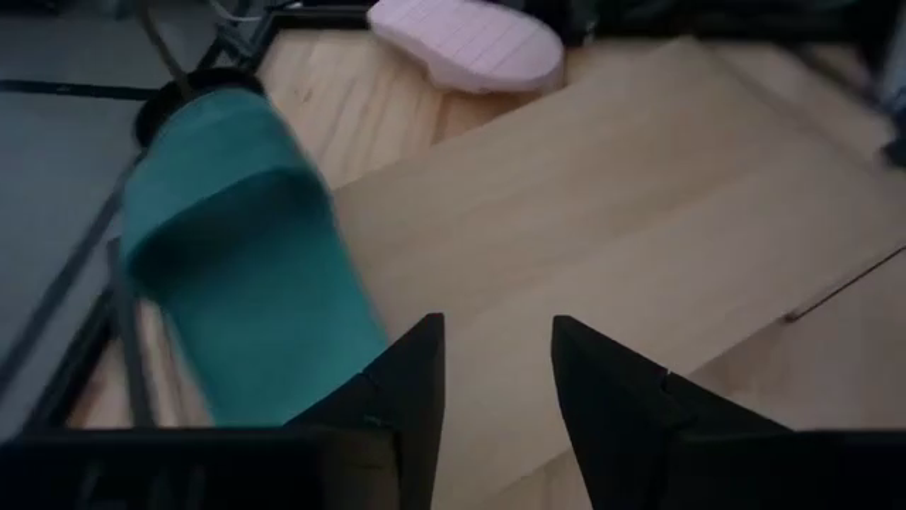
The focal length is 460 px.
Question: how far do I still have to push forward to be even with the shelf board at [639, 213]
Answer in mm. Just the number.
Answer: 164

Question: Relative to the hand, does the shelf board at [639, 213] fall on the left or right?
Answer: right

